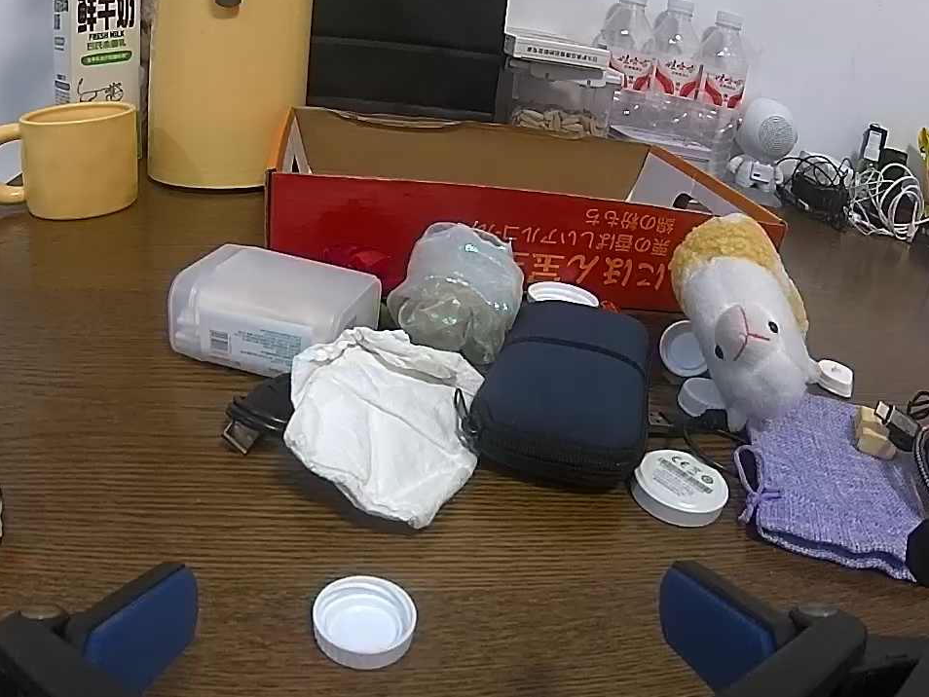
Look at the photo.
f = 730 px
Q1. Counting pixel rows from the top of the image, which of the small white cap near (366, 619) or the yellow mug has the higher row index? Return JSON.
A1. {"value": "the small white cap"}

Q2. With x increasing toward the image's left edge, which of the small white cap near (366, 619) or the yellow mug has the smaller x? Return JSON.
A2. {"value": "the small white cap"}

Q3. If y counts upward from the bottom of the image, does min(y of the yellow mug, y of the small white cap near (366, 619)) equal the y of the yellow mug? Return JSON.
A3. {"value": "no"}

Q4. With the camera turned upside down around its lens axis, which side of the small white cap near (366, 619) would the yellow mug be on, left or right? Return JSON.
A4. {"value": "right"}

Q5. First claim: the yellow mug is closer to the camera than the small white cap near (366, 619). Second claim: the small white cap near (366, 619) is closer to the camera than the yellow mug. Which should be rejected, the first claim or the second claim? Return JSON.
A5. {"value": "the first claim"}

